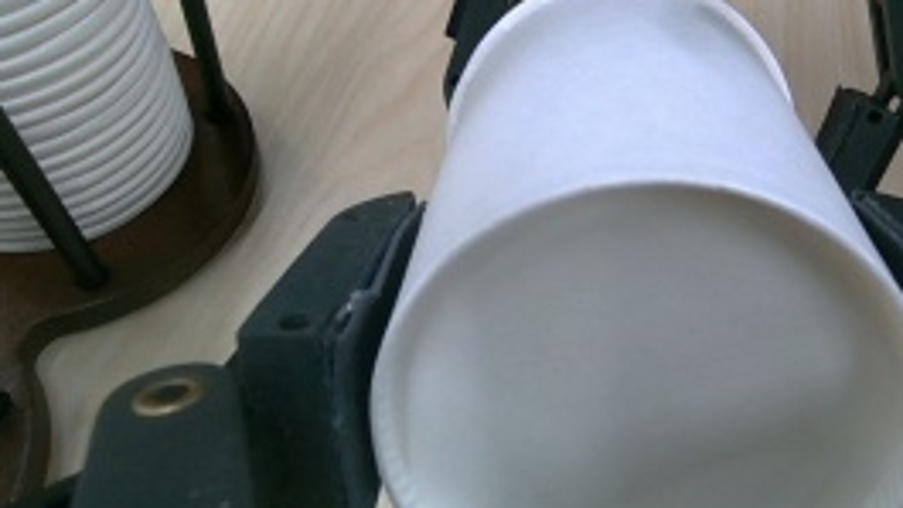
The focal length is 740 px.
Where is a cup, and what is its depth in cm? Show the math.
Pixel: (655, 376)
Opposite edges: (405, 291), (896, 285)
Size in pixels = √((896 - 405)² + (291 - 285)²) = 491 px
Physical size ≈ 4.5 cm
Depth = focal length × physical size / size in pixels = 740 × 4.5 / 491 = 6.8 cm
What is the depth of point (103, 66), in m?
0.176
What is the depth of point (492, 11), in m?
0.158
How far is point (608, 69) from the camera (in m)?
0.086
